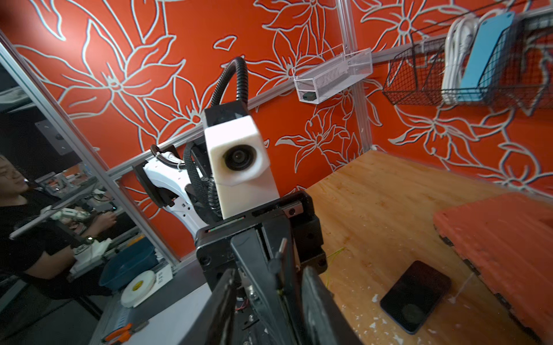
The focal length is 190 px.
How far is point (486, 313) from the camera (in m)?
0.352
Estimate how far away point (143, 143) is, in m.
0.643
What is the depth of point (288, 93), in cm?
76.9
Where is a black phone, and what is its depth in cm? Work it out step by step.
Pixel: (416, 296)
Endpoints: (394, 321), (437, 270)
Size in the image = √((437 − 394)² + (321 − 270)²) = 67 px
True size ≈ 14.7 cm
Depth = focal length × true size ÷ size in the image = 190 × 14.7 ÷ 67 = 41.7 cm
